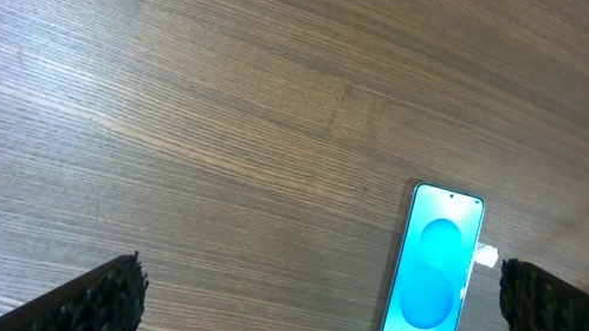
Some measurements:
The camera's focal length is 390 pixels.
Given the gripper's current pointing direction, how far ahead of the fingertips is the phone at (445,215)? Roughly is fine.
20 centimetres.
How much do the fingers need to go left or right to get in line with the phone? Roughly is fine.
10 centimetres right.
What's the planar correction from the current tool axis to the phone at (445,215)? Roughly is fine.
10 centimetres right and 13 centimetres down.
